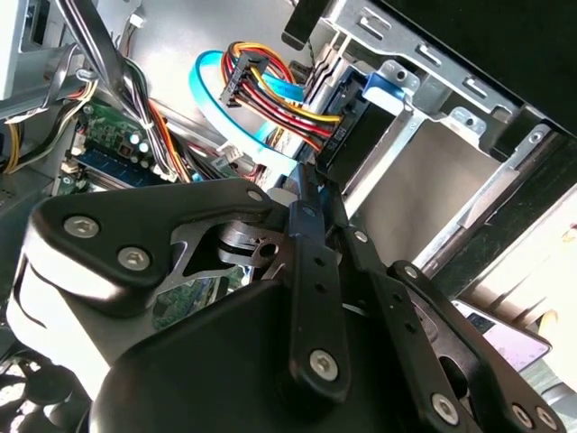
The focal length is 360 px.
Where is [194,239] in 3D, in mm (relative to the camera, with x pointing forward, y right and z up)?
(95, -25, -7)

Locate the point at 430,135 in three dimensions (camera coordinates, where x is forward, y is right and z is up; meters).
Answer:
(0.259, 0.104, 0.057)

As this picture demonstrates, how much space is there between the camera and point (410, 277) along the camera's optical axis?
0.115 meters

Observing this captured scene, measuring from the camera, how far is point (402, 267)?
11.9 centimetres

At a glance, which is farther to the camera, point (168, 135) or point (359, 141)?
point (168, 135)

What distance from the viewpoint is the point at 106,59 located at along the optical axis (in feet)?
0.588

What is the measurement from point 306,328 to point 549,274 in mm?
413

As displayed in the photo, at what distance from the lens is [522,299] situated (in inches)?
15.48

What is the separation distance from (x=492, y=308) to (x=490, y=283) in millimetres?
37

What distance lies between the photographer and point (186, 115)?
1.007 ft

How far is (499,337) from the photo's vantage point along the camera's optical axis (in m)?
0.408

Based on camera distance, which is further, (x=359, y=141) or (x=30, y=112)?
(x=30, y=112)

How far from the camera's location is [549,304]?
1.302 feet

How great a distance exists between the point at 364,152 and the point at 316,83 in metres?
0.061

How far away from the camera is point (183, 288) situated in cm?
38.0

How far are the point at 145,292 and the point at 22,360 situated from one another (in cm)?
35.6

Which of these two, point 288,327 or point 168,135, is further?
point 168,135

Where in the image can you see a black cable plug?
[347,134]
